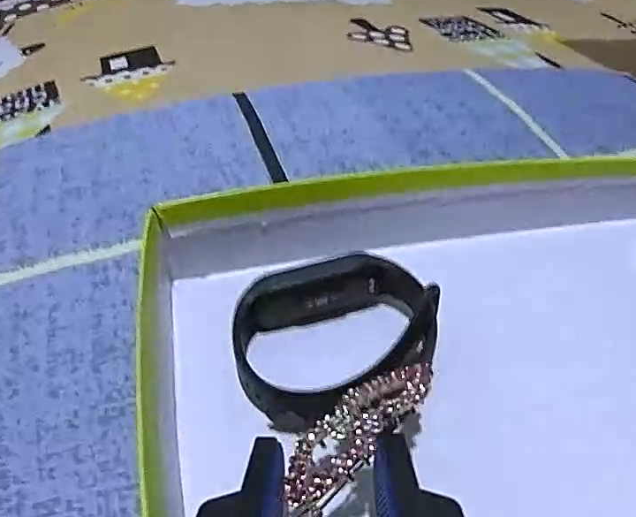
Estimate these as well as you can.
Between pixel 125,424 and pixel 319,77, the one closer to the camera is pixel 125,424.
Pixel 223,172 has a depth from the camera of 257 mm.
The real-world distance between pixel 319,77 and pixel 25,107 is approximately 305 mm.
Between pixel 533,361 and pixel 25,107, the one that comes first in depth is pixel 533,361.
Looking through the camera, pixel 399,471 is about 101 mm away.
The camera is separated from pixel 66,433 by 151 mm.
